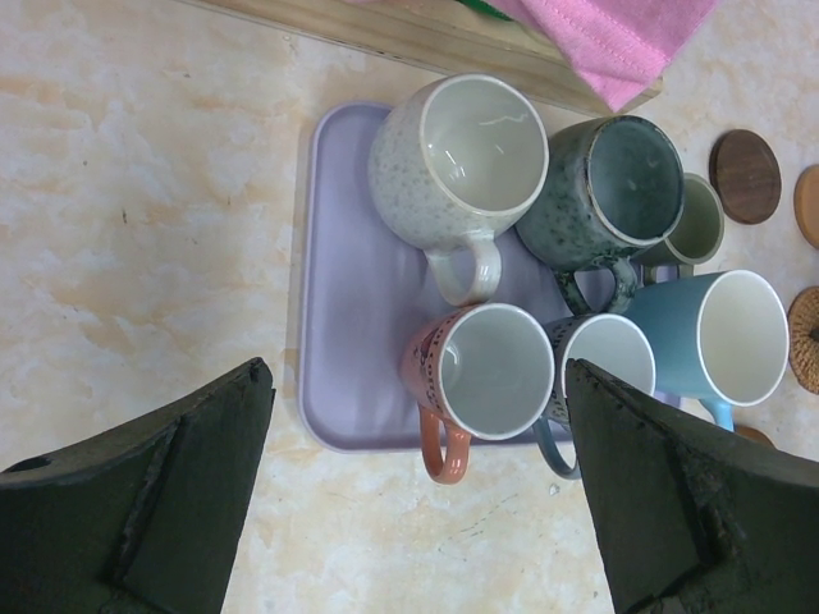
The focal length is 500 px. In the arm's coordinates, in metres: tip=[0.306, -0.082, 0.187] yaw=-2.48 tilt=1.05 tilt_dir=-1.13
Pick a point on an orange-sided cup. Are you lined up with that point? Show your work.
Orange-sided cup: pixel (493, 371)
Where the gripper would land if lowered straight down: (322, 373)
Error right in the picture ≈ 0.095 m
Error up in the picture ≈ 0.001 m
Picture right, in the arm's axes = (cos(yaw), sin(yaw)) = (cos(-2.48), sin(-2.48)) = (-0.789, -0.614)
Picture up, in the arm's axes = (-sin(yaw), cos(yaw)) = (0.614, -0.789)
Move = error right * picture right + error up * picture up = 0.095 * (-0.789, -0.614) + 0.001 * (0.614, -0.789) = (-0.074, -0.059) m
Target = tip + move = (0.306, -0.082) + (-0.074, -0.059) = (0.232, -0.141) m
Length of the move = sqrt((-0.074)^2 + (-0.059)^2) = 0.095 m
Lined up (within 0.02 m)? 0.095 >= 0.02, so no
